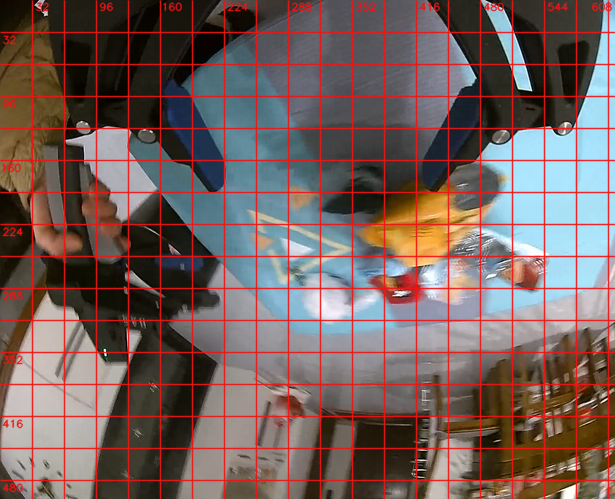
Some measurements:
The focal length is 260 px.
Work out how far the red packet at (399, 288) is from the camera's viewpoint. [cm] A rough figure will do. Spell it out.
Thirty centimetres
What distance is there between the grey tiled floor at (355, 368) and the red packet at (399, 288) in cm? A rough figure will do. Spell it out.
One hundred forty-four centimetres
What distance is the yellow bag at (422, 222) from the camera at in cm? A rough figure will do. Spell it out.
Twenty centimetres
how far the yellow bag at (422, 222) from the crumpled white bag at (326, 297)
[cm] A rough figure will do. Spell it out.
Nineteen centimetres
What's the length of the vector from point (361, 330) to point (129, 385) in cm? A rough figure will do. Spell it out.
One hundred eighty-seven centimetres
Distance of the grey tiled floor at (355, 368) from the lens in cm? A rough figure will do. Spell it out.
One hundred fifty-three centimetres
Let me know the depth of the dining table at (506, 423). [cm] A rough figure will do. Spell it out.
Eighty-four centimetres
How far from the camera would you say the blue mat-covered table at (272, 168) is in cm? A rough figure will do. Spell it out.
Twenty-eight centimetres
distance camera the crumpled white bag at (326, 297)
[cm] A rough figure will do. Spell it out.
Thirty-five centimetres
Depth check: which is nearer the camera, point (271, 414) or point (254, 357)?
Point (254, 357)
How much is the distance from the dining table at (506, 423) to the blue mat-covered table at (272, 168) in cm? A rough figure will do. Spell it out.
One hundred sixty-four centimetres
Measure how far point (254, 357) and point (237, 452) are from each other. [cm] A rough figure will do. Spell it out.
Ninety-seven centimetres
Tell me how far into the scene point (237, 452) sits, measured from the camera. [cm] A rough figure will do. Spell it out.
One hundred sixty-five centimetres
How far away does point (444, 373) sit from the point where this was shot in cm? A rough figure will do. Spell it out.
One hundred thirty-seven centimetres
